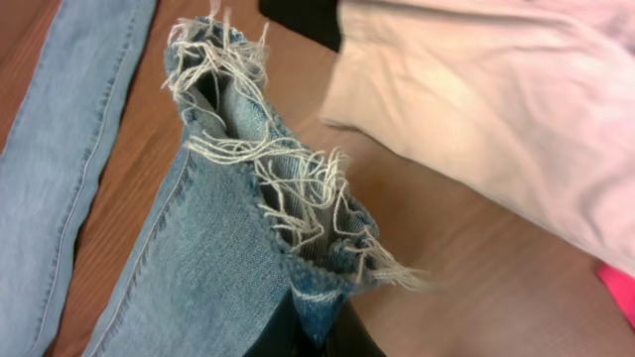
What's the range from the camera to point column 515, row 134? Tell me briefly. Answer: I'd say 25 cm.
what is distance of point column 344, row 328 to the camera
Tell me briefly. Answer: It's about 6 cm away.
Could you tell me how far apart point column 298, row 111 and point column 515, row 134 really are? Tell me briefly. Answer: Looks like 19 cm.
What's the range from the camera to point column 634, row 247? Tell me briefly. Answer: Point column 634, row 247 sits about 23 cm away.
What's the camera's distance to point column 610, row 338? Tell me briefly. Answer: About 25 cm from the camera.
